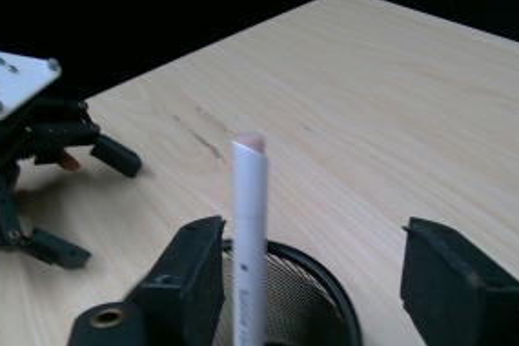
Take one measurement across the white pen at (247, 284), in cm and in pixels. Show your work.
Actual span ~ 1.1 cm
Edges: (234, 284), (263, 284)
Apparent span = 263 - 234 = 29 px
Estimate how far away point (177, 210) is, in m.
0.316
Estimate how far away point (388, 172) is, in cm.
31.5
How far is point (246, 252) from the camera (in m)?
0.143
